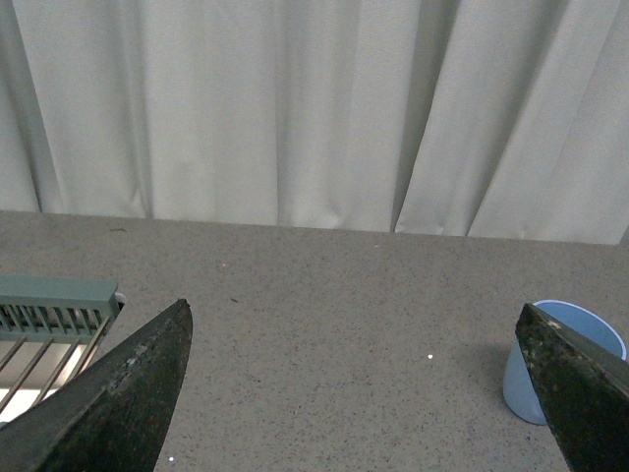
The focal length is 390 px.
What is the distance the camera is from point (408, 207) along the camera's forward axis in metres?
0.63

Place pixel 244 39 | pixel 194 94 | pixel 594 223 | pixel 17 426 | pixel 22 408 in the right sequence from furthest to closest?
1. pixel 594 223
2. pixel 194 94
3. pixel 244 39
4. pixel 22 408
5. pixel 17 426

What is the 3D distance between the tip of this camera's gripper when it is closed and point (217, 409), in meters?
0.33

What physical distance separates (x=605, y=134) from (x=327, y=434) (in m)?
0.57

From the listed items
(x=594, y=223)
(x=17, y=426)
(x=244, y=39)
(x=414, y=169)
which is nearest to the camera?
(x=17, y=426)

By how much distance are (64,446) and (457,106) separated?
0.58 meters

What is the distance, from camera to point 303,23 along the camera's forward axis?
0.50 m

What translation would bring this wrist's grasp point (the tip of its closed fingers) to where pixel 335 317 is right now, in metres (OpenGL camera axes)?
(0.018, -0.073, -0.392)

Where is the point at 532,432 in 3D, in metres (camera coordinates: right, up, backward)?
(0.213, -0.186, -0.380)

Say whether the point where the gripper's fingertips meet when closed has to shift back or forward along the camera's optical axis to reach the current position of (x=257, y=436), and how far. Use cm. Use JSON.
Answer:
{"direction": "forward", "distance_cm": 25.9}

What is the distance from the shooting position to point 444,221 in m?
0.66

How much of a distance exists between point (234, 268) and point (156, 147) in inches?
8.57

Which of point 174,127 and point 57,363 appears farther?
point 174,127

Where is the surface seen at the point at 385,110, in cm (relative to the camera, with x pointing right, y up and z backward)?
(10.0, 18.3, -54.5)

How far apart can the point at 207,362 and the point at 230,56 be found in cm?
38.4

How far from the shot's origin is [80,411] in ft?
0.20

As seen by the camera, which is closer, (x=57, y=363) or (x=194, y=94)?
(x=57, y=363)

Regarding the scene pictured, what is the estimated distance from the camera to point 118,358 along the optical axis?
0.07 meters

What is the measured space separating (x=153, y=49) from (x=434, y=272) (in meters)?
0.49

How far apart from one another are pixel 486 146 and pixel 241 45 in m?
0.38

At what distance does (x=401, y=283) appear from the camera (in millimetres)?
556

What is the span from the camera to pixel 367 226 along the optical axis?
656mm

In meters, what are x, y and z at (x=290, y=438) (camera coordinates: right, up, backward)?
(-0.022, -0.181, -0.361)

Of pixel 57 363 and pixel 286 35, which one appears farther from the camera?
pixel 286 35

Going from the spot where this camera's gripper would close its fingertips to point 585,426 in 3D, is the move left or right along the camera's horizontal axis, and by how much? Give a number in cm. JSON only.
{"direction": "right", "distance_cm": 4.5}

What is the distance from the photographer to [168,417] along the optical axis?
0.290ft

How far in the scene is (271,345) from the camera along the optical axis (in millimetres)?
448
